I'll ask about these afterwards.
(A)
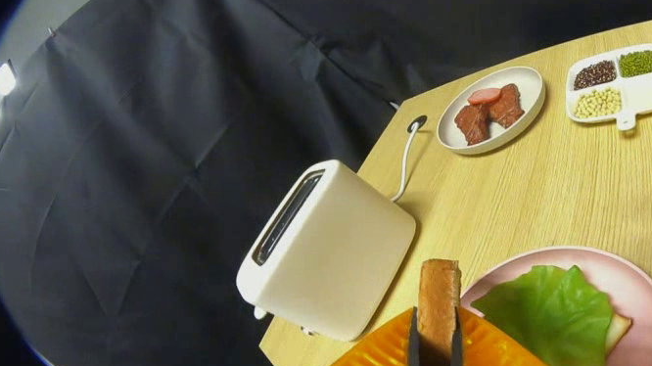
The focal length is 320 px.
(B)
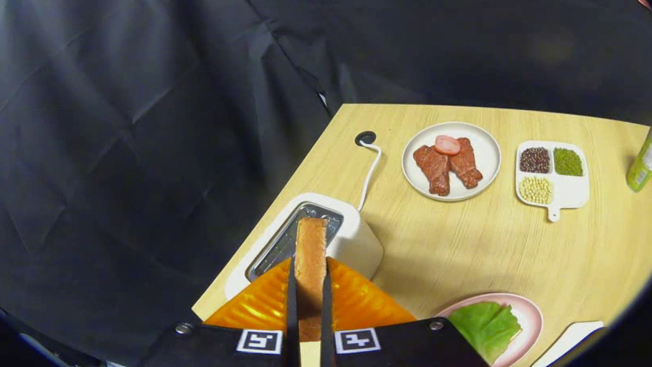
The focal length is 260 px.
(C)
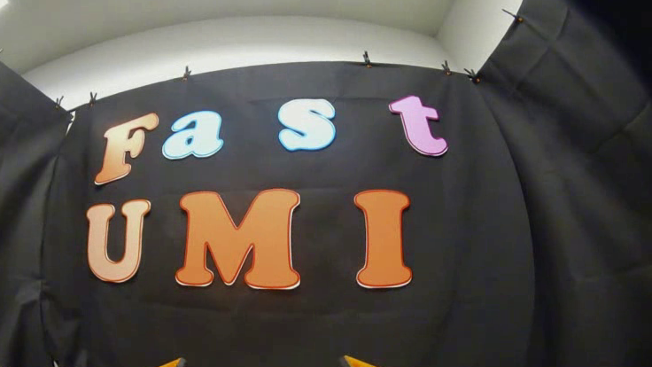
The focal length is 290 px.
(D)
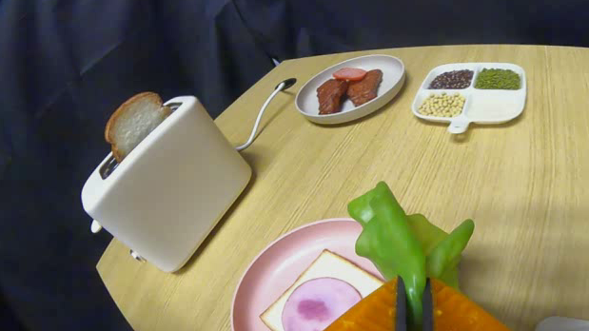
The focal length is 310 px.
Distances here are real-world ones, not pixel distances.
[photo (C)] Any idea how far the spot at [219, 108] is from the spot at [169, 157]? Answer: Looks like 28.7 cm.
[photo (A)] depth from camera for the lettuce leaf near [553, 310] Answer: The lettuce leaf near [553, 310] sits about 17.3 cm away.
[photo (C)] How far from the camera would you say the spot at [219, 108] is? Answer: It's roughly 103.5 cm from the lens.
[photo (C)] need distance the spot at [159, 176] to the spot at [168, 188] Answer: ~7.8 cm
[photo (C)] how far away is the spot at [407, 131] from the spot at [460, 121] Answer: Estimated: 25.1 cm.
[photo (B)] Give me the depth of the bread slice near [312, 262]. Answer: Its depth is about 13.5 cm.
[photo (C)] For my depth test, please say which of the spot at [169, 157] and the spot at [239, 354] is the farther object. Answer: The spot at [169, 157], by depth.
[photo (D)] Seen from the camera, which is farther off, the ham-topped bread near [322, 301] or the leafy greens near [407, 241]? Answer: The ham-topped bread.
